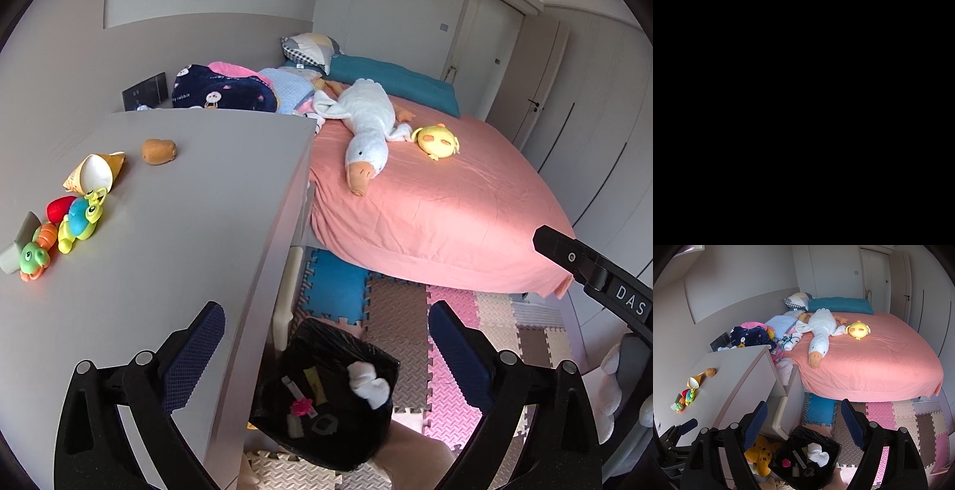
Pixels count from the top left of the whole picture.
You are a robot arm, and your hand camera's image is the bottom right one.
camera depth of the pink bed near (x=870, y=361): 0.70 m
the pink toy near (x=786, y=462) camera distance: 0.56 m
shallower of the yellow plush near (x=761, y=454) and the white cloth near (x=817, y=453): the white cloth
the black bag near (x=813, y=433) camera distance: 0.64 m
range the white cloth near (x=817, y=453) to the point at (x=824, y=341): 0.68 m
